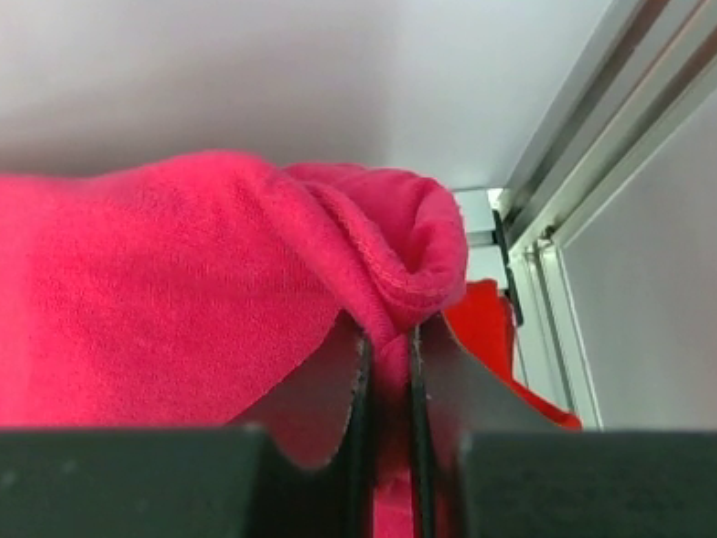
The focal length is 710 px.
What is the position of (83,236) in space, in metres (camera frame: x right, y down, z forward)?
(-0.061, -0.007, 0.159)

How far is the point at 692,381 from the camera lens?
0.816 feet

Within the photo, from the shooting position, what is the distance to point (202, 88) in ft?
0.74

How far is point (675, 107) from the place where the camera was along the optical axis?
221 millimetres

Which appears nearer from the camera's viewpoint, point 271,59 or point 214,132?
point 271,59

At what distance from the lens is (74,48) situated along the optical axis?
0.20 meters

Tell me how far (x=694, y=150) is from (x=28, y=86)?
0.684 feet

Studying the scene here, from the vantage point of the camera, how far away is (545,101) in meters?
0.27

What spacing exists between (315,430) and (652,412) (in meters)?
0.24

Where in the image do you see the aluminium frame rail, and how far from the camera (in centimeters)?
(683, 22), 18.7 centimeters

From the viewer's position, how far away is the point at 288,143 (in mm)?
275

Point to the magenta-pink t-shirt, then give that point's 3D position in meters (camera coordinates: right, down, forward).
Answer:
(99,279), at (-0.056, 0.002, 0.158)

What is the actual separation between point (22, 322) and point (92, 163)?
114 mm

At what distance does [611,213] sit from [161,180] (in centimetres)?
20.1

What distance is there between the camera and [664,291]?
0.26 metres

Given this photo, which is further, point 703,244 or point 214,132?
point 214,132

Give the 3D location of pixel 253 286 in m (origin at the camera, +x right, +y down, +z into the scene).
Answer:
(-0.022, 0.003, 0.154)

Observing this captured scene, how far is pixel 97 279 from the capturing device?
158 millimetres

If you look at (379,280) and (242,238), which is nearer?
(379,280)
